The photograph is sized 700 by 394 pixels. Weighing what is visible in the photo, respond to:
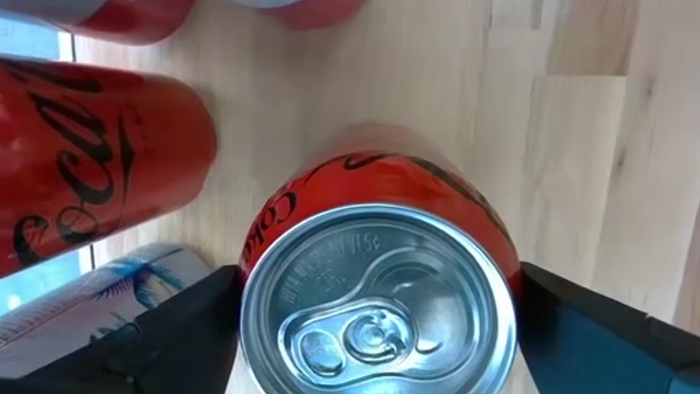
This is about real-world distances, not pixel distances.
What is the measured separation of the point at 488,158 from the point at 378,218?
6.88 inches

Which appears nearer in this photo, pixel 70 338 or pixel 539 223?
pixel 70 338

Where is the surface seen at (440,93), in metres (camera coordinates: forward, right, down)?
(0.194, 0.039, -0.044)

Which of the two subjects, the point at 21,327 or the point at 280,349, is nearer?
the point at 280,349

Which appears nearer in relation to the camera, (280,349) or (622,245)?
(280,349)

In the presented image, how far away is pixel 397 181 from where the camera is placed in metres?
0.086

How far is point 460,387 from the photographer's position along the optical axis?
0.087 metres

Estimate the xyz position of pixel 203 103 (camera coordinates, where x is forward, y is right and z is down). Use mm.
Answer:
(203, -68, -43)

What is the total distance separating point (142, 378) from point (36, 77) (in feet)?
0.332

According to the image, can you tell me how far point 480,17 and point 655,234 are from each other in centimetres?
14.9

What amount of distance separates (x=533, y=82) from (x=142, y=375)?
225 millimetres

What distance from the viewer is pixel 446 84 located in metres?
0.192

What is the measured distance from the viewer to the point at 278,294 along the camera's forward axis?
0.085 meters

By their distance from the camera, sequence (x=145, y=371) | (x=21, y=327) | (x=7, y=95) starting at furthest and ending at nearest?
(x=21, y=327) → (x=7, y=95) → (x=145, y=371)

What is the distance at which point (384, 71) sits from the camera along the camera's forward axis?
19.5cm

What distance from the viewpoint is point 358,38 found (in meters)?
0.194

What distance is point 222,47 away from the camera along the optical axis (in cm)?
20.3

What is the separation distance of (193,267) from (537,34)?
205 millimetres

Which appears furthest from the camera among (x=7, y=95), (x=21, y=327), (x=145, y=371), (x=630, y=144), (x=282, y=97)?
(x=630, y=144)

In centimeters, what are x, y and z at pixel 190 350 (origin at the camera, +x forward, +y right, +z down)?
(7.4, -2.7, 2.6)

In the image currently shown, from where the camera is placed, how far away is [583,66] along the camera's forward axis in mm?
224

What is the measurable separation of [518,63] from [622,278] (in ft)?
0.419

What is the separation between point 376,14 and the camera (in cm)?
19.1
